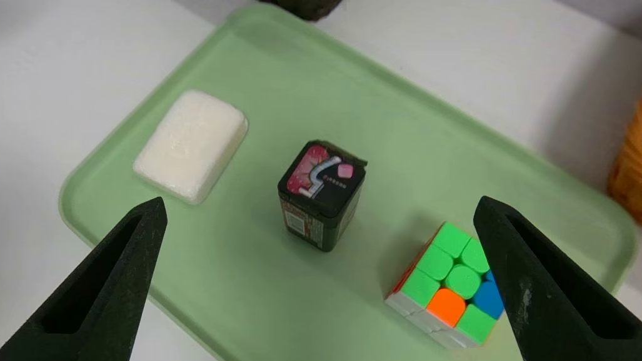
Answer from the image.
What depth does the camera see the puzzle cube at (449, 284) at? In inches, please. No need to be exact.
Approximately 9in.
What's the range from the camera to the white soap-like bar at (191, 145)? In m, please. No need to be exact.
Approximately 0.32m.
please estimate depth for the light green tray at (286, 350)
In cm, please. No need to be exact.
Approximately 29cm.
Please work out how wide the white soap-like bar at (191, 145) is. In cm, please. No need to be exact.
Approximately 6cm.
